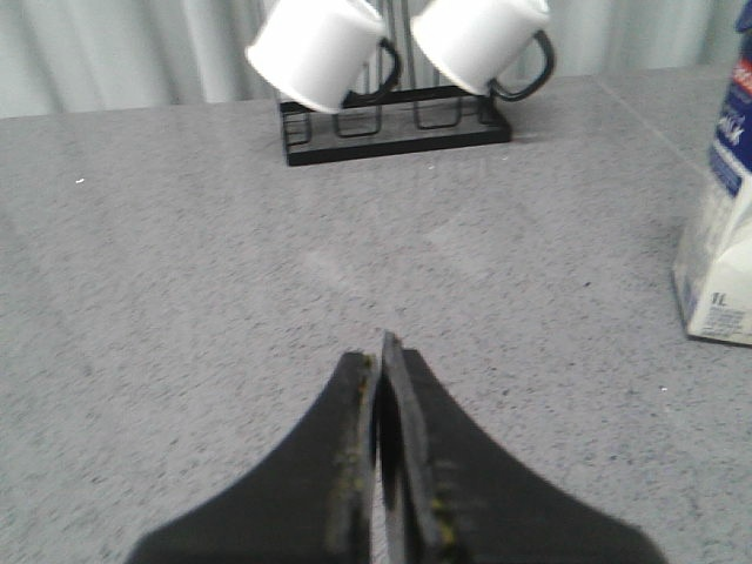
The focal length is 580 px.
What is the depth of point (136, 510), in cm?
27.8
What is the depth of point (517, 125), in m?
0.60
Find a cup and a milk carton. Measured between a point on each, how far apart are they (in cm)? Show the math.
Cup: at (311, 47), depth ≈ 45.5 cm
Milk carton: at (713, 261), depth ≈ 31.3 cm
Gap in the image plane ≈ 28.5 cm
Depth gap = 45.5 − 31.3 = 14.2 cm
Total distance = √(gap in the image plane² + depth gap²) = √(28.5² + 14.2²) = 31.8 cm
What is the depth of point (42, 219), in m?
0.49
